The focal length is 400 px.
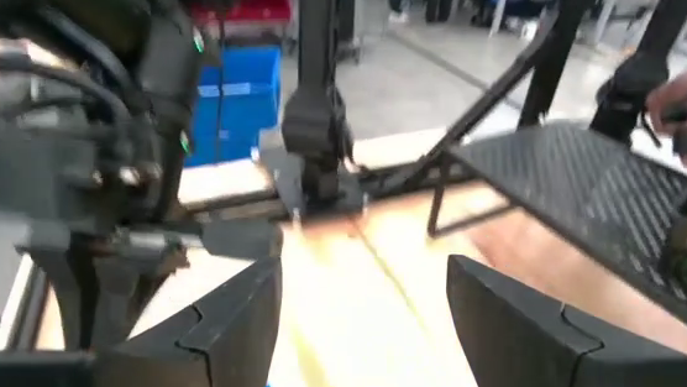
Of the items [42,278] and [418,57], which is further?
[418,57]

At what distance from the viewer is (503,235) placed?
56.7 centimetres

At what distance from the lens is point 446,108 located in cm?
307.1

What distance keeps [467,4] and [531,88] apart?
202.13 inches

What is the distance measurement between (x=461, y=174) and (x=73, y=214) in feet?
1.99

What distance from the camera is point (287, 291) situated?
0.47 m

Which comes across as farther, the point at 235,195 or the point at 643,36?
the point at 643,36

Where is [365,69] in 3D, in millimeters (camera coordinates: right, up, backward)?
(197, 1146, -3766)

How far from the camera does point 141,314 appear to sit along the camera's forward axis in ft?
0.71

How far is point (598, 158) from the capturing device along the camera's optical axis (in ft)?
1.58

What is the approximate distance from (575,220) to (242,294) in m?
0.38

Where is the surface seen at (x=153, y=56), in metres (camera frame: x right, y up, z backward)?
(-0.101, 0.073, -0.210)

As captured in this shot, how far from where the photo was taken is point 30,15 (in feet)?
0.49

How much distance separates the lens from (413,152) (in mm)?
754

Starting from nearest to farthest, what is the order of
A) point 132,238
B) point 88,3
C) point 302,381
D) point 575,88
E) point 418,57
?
point 88,3 → point 132,238 → point 302,381 → point 575,88 → point 418,57

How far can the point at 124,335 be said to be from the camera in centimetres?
20.4

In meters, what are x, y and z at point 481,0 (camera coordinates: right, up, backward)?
(1.658, 2.323, -4.928)

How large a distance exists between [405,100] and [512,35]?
2570 millimetres

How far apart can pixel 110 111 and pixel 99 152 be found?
33 mm

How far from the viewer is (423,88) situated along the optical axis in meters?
3.40

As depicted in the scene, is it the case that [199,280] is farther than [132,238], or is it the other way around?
[199,280]

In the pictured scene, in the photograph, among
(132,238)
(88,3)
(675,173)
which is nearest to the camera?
(88,3)

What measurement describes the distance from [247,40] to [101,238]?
4002mm
